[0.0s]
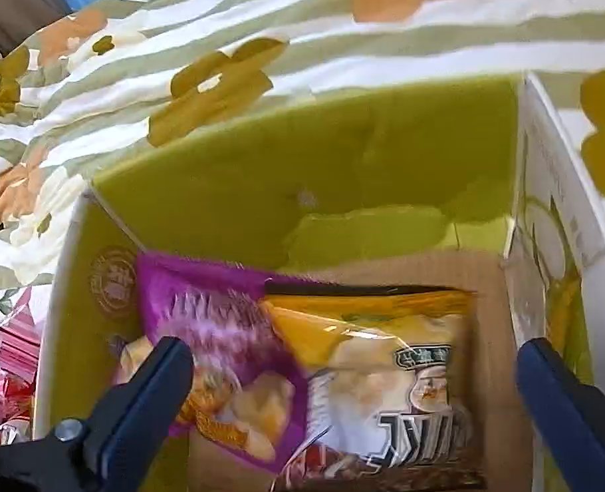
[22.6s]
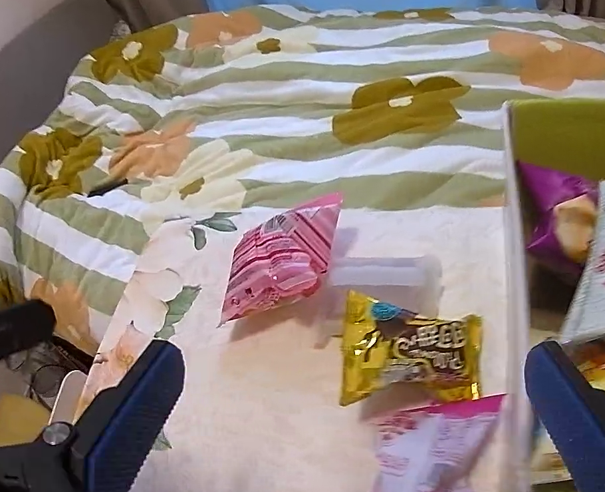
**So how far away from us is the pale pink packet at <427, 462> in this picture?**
approx. 21.8 cm

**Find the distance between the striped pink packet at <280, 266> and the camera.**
approx. 32.1 cm

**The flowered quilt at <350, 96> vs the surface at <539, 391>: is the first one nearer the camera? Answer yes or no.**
no

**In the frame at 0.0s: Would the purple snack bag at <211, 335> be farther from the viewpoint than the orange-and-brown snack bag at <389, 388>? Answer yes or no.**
yes

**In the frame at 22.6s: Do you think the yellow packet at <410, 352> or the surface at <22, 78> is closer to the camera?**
the yellow packet at <410, 352>

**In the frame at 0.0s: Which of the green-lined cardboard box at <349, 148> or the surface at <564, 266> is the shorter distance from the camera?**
the surface at <564, 266>

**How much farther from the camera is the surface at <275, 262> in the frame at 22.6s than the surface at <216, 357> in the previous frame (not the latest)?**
14.6 cm

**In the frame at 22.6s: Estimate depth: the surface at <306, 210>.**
approx. 35.6 cm

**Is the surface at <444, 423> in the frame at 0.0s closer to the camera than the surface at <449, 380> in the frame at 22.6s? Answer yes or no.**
yes

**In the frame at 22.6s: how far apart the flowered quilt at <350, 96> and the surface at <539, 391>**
approx. 84.4 cm

